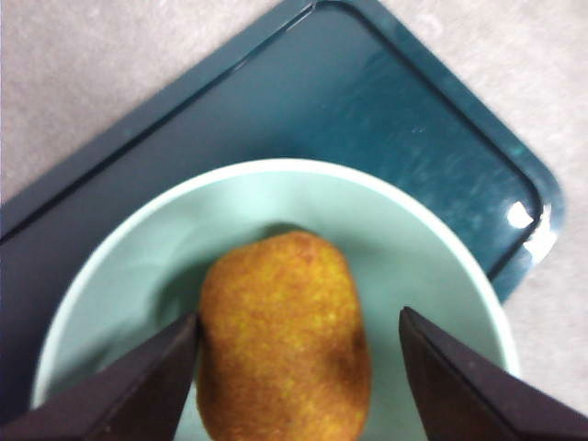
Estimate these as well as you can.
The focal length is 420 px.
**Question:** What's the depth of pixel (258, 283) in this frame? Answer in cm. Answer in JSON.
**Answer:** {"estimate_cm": 11.8}

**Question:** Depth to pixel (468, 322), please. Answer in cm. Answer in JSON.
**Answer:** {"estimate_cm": 12.1}

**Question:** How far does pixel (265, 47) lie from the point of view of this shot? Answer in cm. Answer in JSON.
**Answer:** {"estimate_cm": 18.9}

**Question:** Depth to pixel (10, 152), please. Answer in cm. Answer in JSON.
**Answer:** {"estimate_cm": 16.4}

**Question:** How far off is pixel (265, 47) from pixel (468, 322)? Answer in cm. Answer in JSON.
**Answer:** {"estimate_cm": 14.3}

